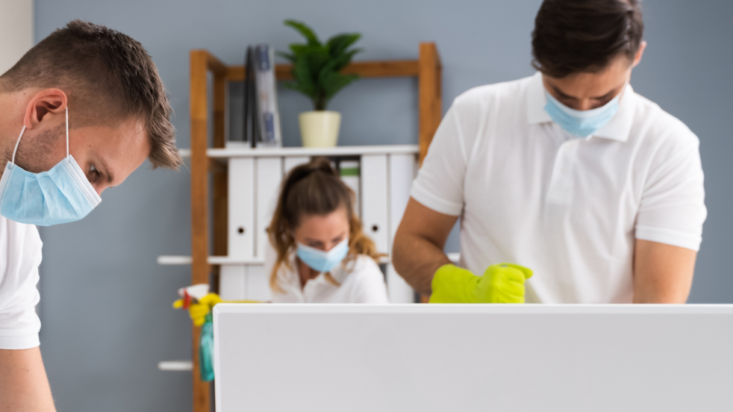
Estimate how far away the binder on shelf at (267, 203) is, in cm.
360.7
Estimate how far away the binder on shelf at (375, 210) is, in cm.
356.4
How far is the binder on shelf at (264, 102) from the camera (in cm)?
359.0
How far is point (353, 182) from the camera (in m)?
3.594
